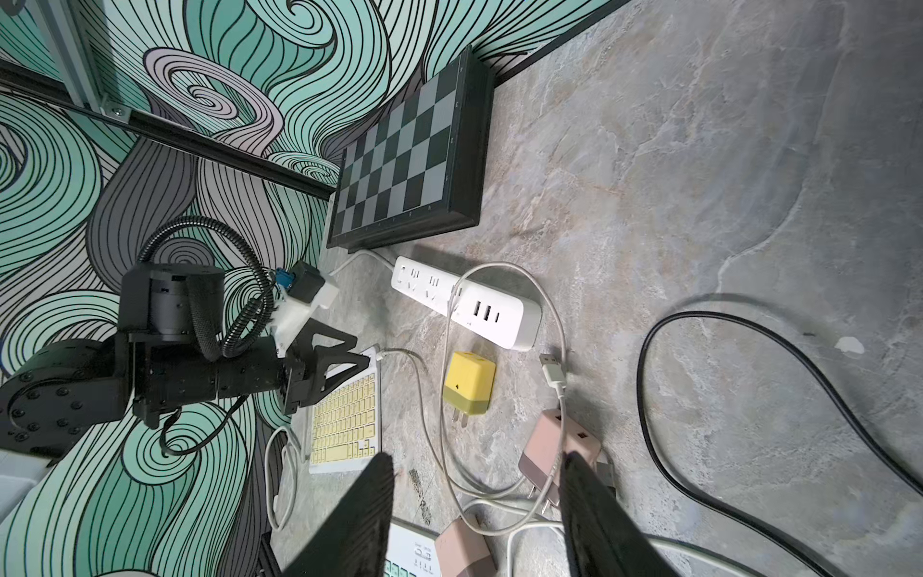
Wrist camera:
fingertips—the white power strip distance, in centimetres? 18.2 centimeters
